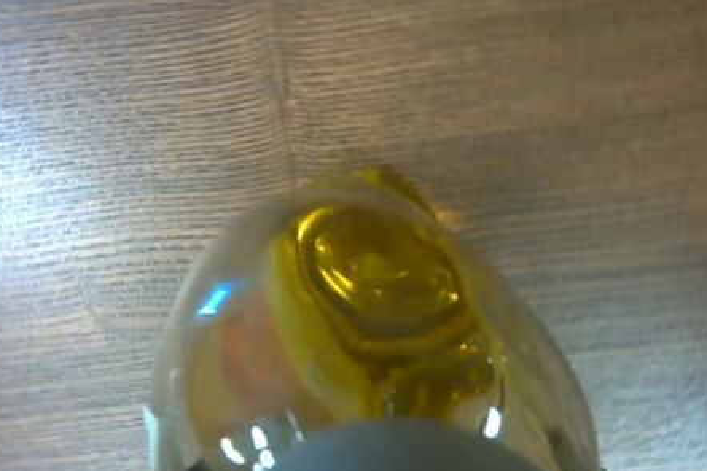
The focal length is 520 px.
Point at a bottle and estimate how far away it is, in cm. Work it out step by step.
Position in the image: (403, 330)
Endpoints: (156, 361), (557, 349)
Span in the image = sqrt((557 - 156)**2 + (361 - 349)**2) = 401 px
Physical span ~ 14.3 cm
Distance from the camera = focal length * physical span / span in the image = 520 * 14.3 / 401 = 18.5 cm
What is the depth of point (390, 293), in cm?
17.6
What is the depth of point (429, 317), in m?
0.180
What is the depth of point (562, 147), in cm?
17.4
